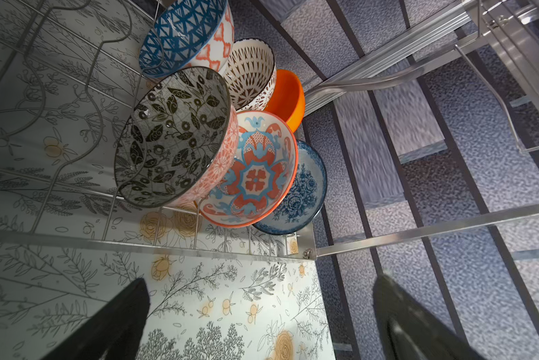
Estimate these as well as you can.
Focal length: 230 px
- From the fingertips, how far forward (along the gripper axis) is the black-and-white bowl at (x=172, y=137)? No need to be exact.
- Approx. 144 mm.
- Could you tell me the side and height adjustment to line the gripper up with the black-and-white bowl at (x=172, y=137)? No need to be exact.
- Left 85 mm, up 6 mm.
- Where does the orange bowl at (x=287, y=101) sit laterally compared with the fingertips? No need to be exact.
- Right 40 mm.
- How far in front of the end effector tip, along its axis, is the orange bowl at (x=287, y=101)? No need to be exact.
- Approx. 291 mm.
